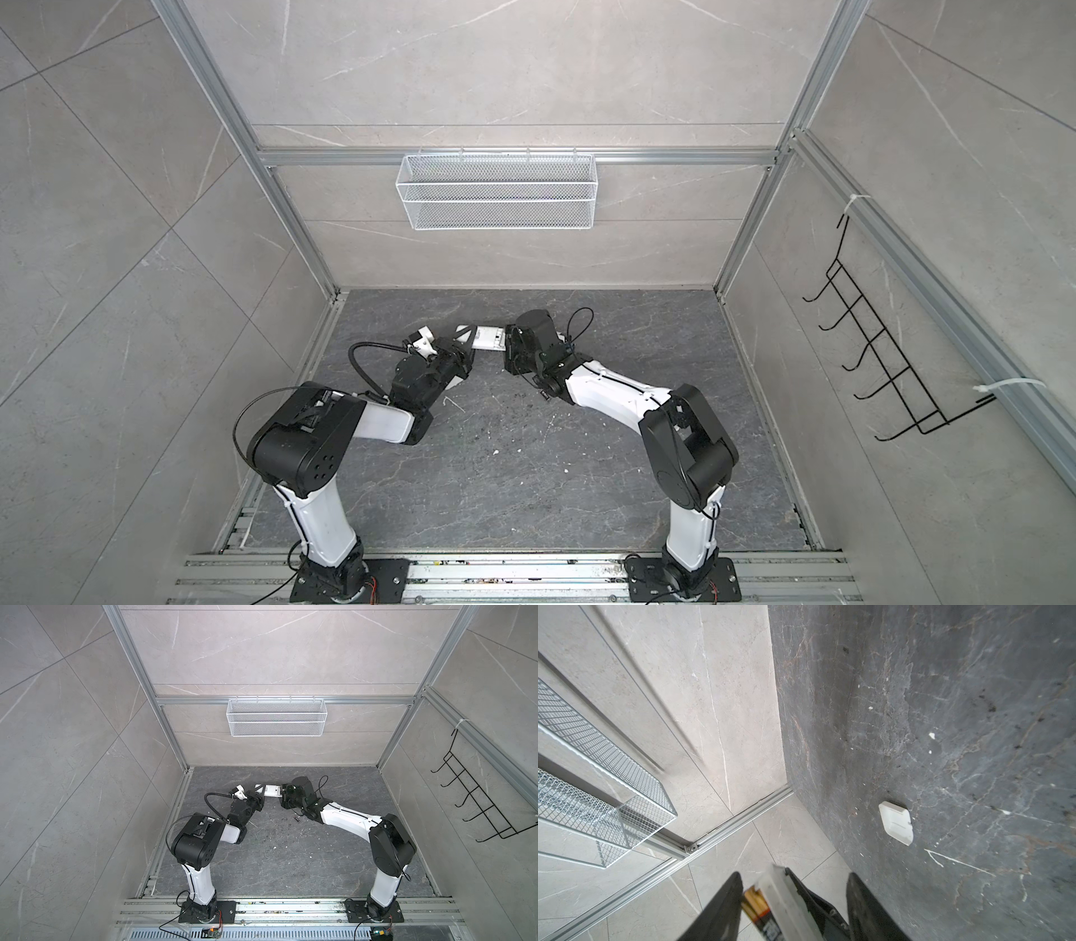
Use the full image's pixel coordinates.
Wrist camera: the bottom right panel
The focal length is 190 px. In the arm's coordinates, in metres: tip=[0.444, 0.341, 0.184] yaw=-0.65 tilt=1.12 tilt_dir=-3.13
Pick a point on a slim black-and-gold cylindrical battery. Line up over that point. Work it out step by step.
Slim black-and-gold cylindrical battery: at (756, 904)
Going straight down, the gripper lands at: (984, 736)
Error right in the picture ≈ -0.001 m
Error up in the picture ≈ 0.014 m (measured in the arm's xy plane; from this camera angle, the point appears below the landing spot)
Picture right, in the arm's axes = (cos(yaw), sin(yaw)) = (cos(-0.65), sin(-0.65)) = (0.796, -0.605)
Picture up, in the arm's axes = (-sin(yaw), cos(yaw)) = (0.605, 0.796)
Move = error right × picture right + error up × picture up = -0.001 × (0.796, -0.605) + 0.014 × (0.605, 0.796) = (0.008, 0.012) m
Target = tip + move = (0.444, 0.341) + (0.008, 0.012) = (0.452, 0.353) m
Length of the move = √(0.008² + 0.012²) = 0.014 m
Lined up already (within 0.02 m)? 0.014 < 0.02, so yes
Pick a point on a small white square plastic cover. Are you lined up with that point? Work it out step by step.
Small white square plastic cover: at (896, 823)
Going straight down, the gripper lands at: (984, 736)
Error right in the picture ≈ 0.016 m (measured in the arm's xy plane; from this camera angle, the point appears left of the landing spot)
Error up in the picture ≈ -0.148 m
Picture right, in the arm's axes = (cos(yaw), sin(yaw)) = (cos(-0.65), sin(-0.65)) = (0.796, -0.605)
Picture up, in the arm's axes = (-sin(yaw), cos(yaw)) = (0.605, 0.796)
Move = error right × picture right + error up × picture up = 0.016 × (0.796, -0.605) + (-0.148) × (0.605, 0.796) = (-0.077, -0.127) m
Target = tip + move = (0.444, 0.341) + (-0.077, -0.127) = (0.367, 0.214) m
Length of the move = √((-0.077)² + (-0.127)²) = 0.149 m
Lined up (within 0.02 m)? 0.149 ≥ 0.02, so no
